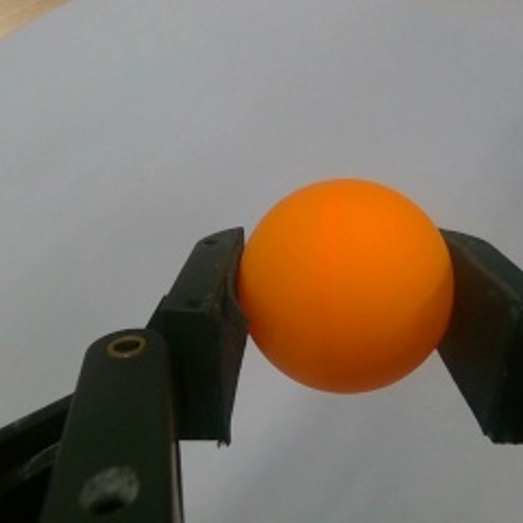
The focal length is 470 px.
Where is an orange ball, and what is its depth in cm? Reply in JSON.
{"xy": [345, 271], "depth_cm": 8.3}
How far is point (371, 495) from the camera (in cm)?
21.1
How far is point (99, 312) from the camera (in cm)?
22.6
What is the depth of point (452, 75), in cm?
32.8
